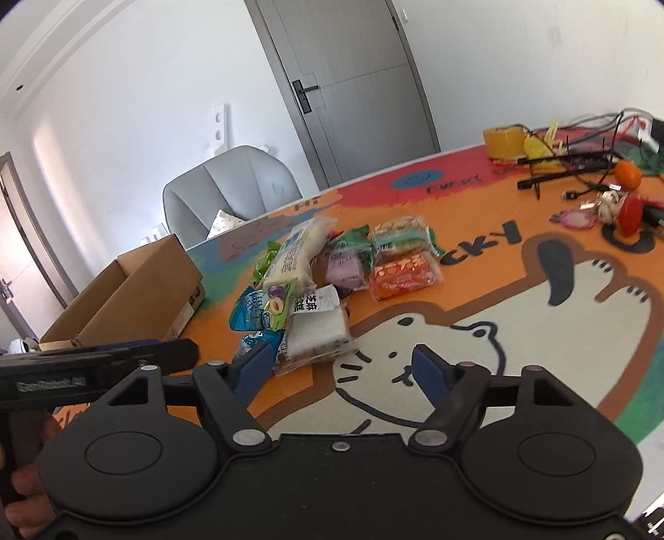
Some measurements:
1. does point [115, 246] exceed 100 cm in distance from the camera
yes
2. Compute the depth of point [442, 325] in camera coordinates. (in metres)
0.225 m
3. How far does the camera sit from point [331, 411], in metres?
0.194 m
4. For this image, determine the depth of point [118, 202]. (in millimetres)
1920 mm
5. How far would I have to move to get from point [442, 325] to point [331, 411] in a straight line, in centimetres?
10.4 cm
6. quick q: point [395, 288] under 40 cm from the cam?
yes
